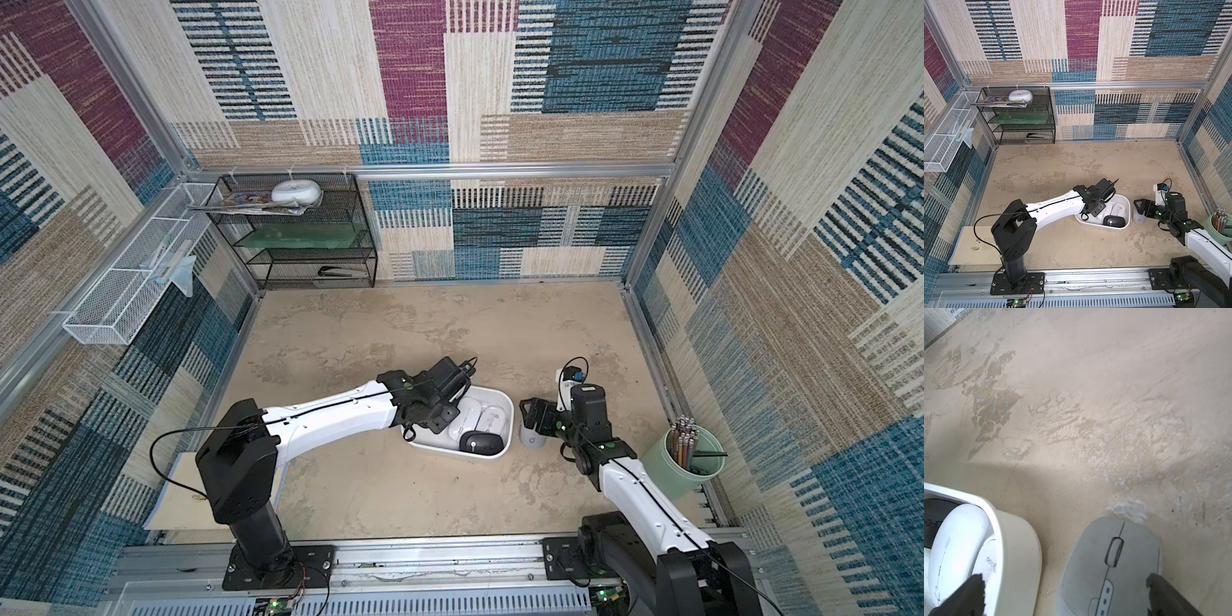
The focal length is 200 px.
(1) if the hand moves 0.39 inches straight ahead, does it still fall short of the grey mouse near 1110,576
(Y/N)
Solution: Y.
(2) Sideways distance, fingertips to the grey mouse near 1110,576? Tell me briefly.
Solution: Should be 1.1 inches right.
